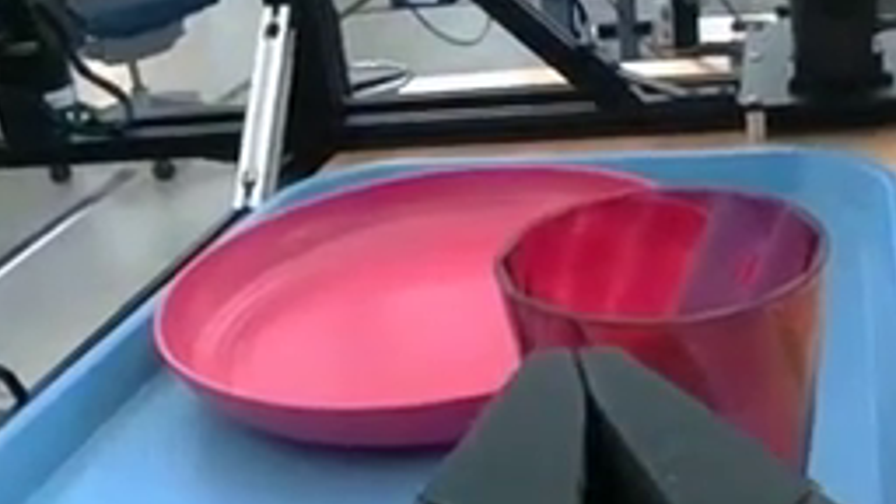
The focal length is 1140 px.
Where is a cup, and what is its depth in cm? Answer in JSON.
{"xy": [666, 271], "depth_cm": 33.4}
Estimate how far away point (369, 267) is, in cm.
58.1
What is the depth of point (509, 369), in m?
0.473
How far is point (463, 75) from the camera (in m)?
0.869
